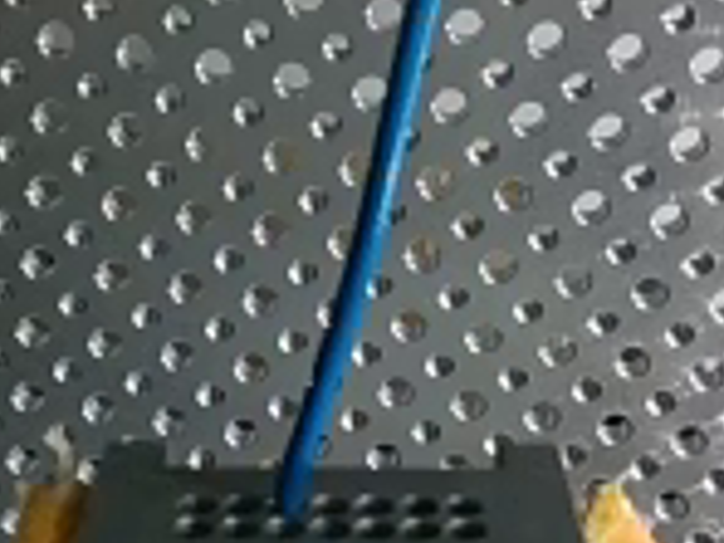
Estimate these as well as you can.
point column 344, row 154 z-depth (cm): 37.6
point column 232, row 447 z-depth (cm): 40.7
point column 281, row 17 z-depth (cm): 36.4
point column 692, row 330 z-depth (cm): 38.9
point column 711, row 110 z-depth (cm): 36.8
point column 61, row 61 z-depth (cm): 37.0
